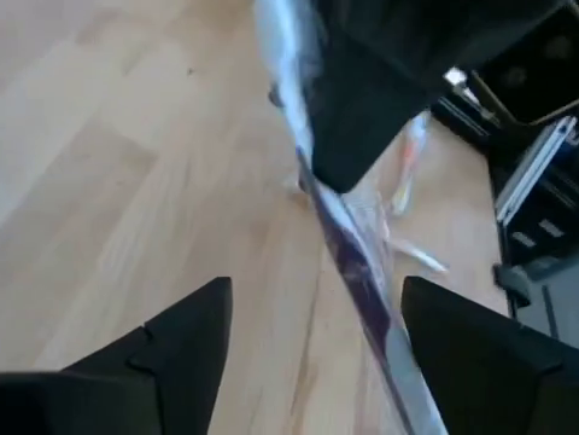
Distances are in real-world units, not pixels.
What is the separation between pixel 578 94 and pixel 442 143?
14.23 inches

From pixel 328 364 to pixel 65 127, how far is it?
0.737 ft

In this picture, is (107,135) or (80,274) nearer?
(80,274)

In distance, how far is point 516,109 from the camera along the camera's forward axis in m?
0.168

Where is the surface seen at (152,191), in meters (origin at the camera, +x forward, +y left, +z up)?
(0.247, 0.087, 0.017)

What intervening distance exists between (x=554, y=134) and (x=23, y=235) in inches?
21.68

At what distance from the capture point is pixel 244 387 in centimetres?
22.2

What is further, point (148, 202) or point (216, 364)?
point (148, 202)

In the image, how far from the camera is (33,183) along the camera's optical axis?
0.689ft

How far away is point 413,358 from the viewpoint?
101 mm

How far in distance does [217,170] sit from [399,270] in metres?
0.178

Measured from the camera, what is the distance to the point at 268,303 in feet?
0.839

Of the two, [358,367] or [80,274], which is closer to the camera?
[80,274]

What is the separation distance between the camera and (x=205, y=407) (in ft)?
0.274

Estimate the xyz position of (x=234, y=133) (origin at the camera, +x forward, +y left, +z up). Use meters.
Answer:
(0.309, 0.044, 0.066)

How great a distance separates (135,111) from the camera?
26.8cm

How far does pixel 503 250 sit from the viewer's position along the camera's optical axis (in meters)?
0.454
